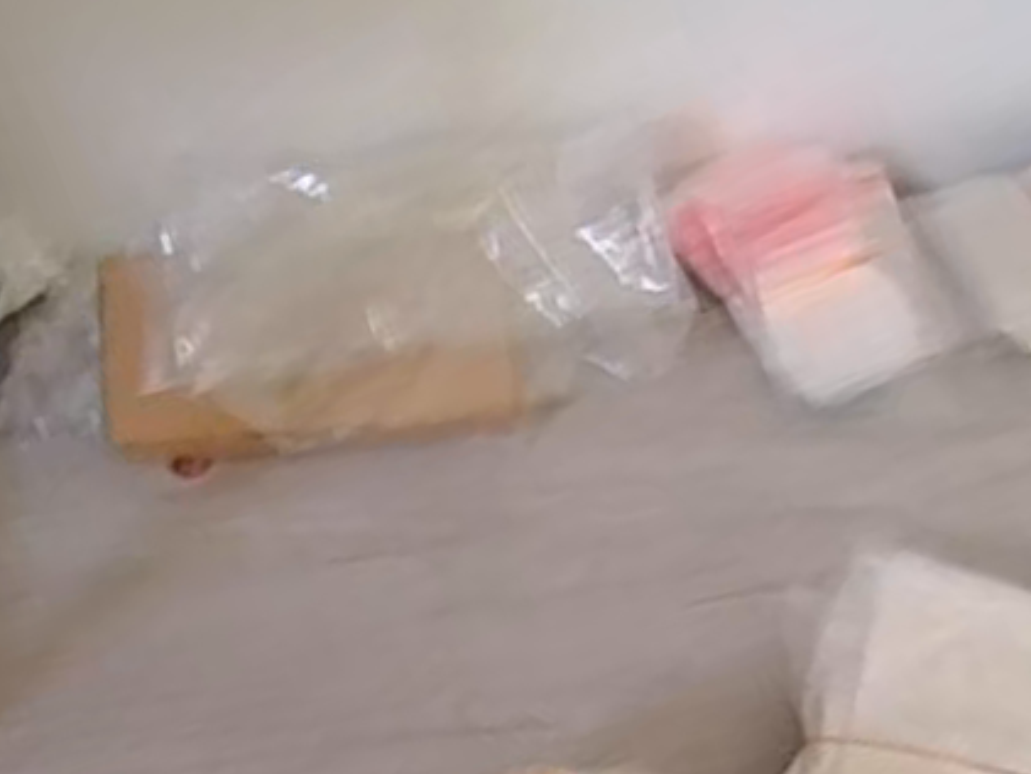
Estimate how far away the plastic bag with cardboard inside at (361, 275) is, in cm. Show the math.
Opposite edges: (103, 347), (683, 267)
Real size ≈ 28.7 cm
Size in the image = sqrt((683 - 103)^2 + (347 - 267)^2) = 585 px
Focal length ≈ 1630 px
Distance = focal length * real size / size in the image = 1630 * 28.7 / 585 = 80.0 cm
